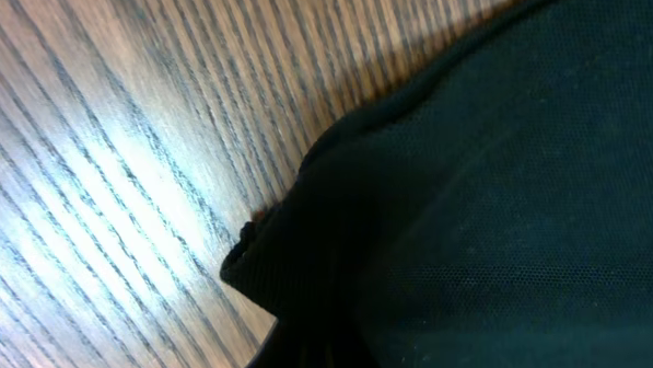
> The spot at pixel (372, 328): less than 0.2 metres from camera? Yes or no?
Yes.
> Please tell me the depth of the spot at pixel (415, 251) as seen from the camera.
0.089 metres.
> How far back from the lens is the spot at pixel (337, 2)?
0.076 metres.
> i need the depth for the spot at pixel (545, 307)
0.093 metres.
